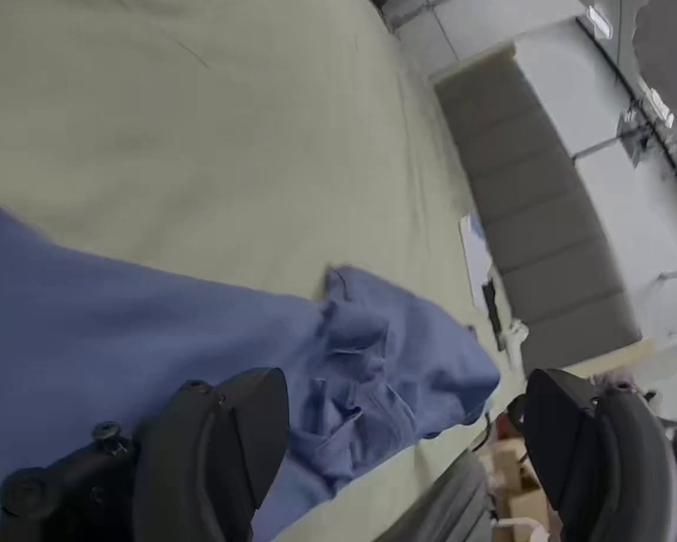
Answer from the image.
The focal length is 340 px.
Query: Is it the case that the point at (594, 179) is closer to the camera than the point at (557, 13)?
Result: nope
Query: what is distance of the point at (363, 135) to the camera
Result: The distance from the camera to the point at (363, 135) is 1.4ft.
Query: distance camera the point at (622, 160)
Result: Looking through the camera, the point at (622, 160) is about 14.7ft away.
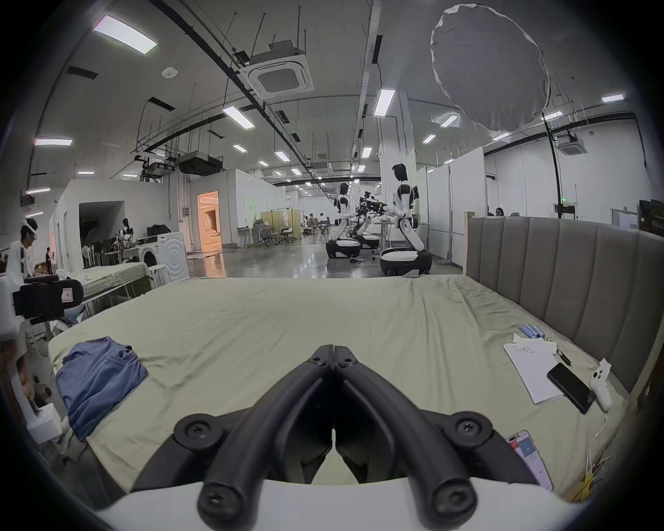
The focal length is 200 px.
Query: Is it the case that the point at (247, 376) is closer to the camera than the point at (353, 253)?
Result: yep
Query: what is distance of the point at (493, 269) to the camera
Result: The distance from the camera to the point at (493, 269) is 2.4ft.
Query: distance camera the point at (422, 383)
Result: Looking through the camera, the point at (422, 383) is about 1.1ft away.
